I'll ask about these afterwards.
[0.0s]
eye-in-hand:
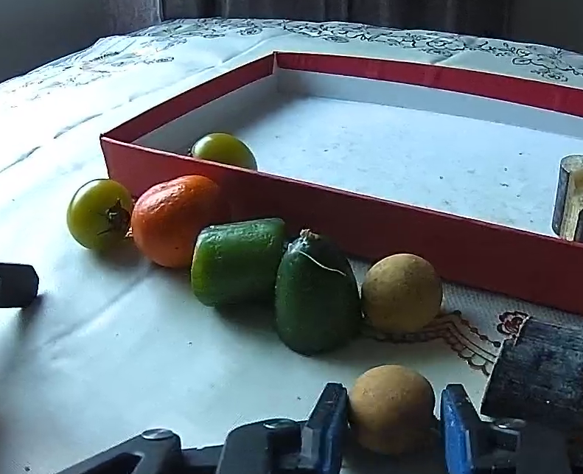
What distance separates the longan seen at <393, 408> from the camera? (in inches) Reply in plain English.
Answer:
That's 5.2 inches.
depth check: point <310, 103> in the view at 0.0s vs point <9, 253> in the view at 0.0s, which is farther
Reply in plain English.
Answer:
Point <310, 103> in the view at 0.0s is the more distant one.
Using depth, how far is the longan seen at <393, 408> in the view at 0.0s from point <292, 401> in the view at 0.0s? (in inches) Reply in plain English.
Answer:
Somewhere around 2.1 inches.
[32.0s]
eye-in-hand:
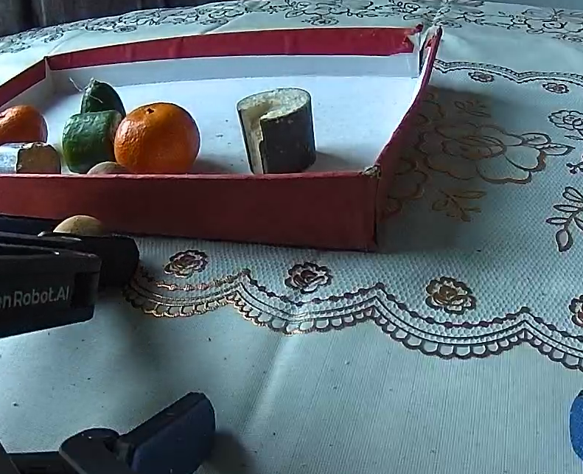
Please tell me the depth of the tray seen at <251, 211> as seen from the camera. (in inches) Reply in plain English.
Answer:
Estimated at 8.4 inches.
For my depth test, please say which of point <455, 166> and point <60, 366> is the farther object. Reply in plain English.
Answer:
Point <455, 166> sits farther back.
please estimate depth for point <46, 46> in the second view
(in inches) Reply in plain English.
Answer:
Roughly 23.4 inches from the viewpoint.
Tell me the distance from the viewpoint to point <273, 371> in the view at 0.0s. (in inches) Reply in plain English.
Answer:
About 7.4 inches from the camera.
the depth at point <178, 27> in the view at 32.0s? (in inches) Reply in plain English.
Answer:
It's about 21.9 inches away.
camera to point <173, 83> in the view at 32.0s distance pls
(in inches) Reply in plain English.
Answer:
Estimated at 15.5 inches.
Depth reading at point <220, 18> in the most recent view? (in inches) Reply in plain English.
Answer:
Point <220, 18> in the most recent view sits about 22.3 inches away.
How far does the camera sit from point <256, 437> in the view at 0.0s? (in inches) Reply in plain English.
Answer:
The camera is 3.6 inches from point <256, 437> in the view at 0.0s.
